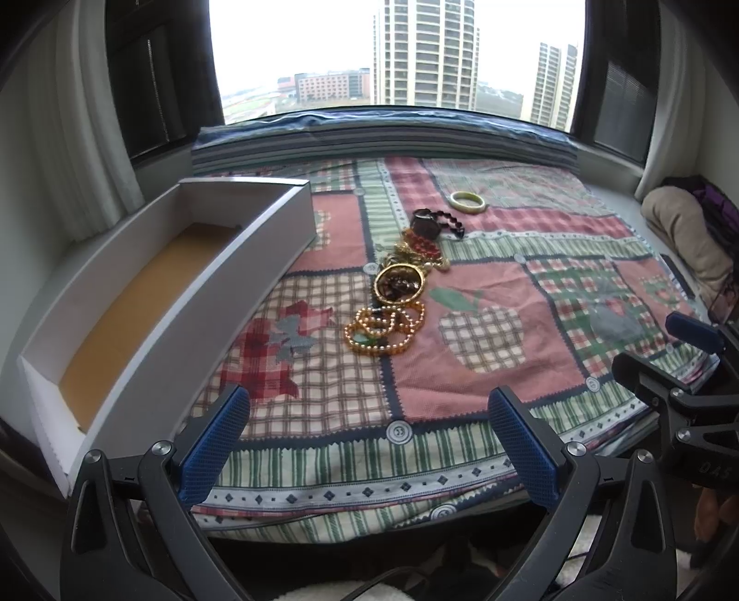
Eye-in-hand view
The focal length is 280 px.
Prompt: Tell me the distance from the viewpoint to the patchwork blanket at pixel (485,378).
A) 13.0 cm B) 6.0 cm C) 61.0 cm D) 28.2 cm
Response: D

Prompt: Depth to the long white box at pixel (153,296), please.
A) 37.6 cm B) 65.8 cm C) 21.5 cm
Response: A

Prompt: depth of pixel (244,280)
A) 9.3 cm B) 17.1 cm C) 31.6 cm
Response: C

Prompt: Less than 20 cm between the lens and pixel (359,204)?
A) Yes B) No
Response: B

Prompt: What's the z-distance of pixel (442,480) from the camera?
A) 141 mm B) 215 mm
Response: B

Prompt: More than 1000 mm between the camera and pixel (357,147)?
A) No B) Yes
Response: A

